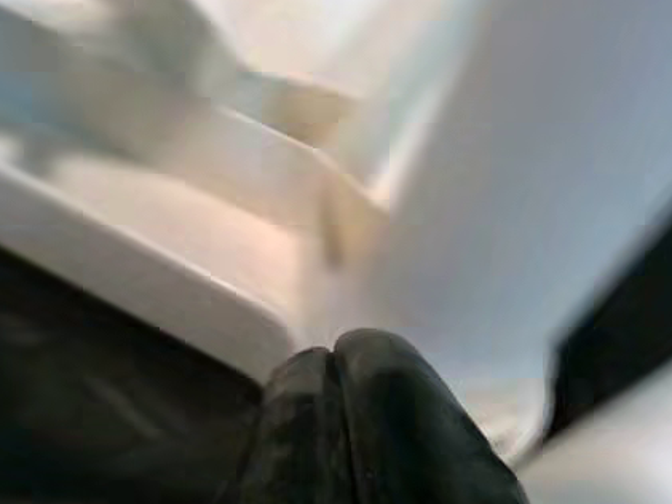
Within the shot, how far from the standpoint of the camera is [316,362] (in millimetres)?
71

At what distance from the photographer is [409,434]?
0.225 feet

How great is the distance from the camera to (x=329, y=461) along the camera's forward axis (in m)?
0.066

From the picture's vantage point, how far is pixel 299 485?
0.059m
